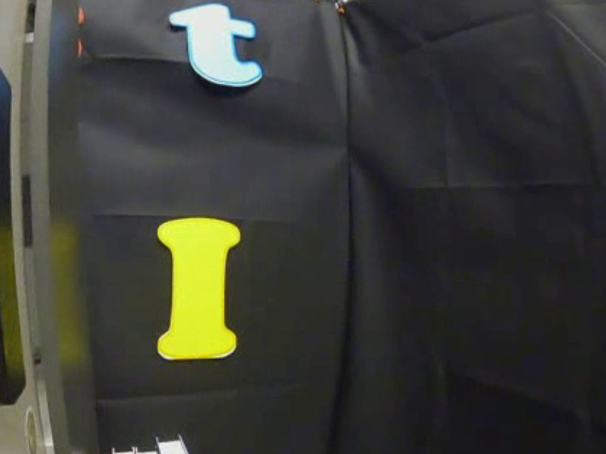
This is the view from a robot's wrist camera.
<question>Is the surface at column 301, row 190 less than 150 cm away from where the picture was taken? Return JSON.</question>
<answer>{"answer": true}</answer>
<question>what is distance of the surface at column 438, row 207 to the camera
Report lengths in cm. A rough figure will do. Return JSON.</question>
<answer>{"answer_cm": 89}</answer>
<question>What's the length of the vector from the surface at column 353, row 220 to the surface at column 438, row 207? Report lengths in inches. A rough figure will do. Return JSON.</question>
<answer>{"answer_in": 10}</answer>
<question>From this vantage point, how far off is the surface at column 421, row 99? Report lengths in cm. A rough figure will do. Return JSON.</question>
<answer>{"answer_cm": 94}</answer>
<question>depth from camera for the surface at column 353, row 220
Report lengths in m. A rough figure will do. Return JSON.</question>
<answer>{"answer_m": 1.08}</answer>
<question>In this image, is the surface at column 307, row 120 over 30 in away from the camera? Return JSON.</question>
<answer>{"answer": true}</answer>
